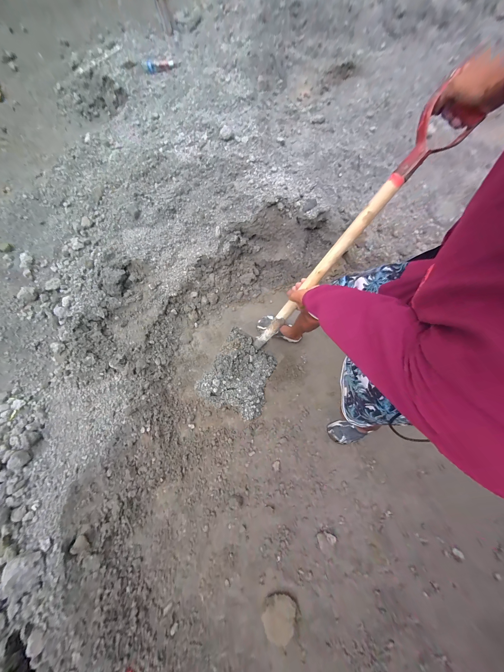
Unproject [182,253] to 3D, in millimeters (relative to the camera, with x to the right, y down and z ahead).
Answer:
(-400, -471, 1220)

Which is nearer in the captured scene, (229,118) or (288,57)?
(229,118)

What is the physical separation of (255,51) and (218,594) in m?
3.291

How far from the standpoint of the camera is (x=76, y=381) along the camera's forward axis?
1179 mm

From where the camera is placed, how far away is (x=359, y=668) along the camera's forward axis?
961 mm

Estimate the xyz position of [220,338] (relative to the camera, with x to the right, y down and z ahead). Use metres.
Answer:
(-0.190, 0.016, 1.289)

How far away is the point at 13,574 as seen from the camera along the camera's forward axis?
0.876 meters

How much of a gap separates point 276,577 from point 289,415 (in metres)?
0.756

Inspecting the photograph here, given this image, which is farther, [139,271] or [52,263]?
[52,263]

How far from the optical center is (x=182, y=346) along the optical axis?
1285 mm

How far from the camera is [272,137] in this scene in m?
1.285

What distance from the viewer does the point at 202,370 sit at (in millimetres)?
1269

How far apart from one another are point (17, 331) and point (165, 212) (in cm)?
115.0

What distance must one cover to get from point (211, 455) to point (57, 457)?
79.5 centimetres

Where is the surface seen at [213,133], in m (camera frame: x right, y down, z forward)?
(-0.229, -1.195, 1.253)

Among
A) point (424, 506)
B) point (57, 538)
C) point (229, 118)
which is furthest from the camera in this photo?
point (229, 118)

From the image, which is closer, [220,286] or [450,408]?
[450,408]

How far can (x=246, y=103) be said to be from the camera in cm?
133.1

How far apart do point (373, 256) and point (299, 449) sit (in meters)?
1.273

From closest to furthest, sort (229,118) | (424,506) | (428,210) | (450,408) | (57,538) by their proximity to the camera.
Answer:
(450,408) → (57,538) → (424,506) → (229,118) → (428,210)

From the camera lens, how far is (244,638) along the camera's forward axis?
1.011m

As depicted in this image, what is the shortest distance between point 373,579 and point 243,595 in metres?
0.630

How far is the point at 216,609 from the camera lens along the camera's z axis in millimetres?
1028
